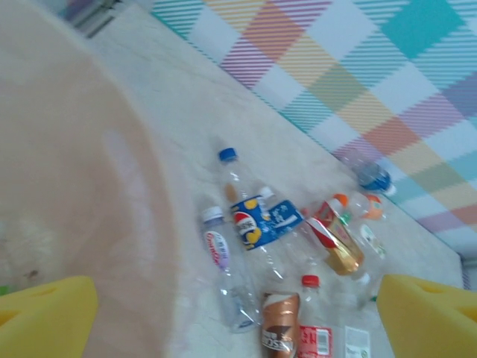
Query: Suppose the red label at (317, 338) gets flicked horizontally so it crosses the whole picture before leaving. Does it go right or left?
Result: left
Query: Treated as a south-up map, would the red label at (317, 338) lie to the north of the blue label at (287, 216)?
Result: yes
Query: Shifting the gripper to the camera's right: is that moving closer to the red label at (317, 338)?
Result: yes
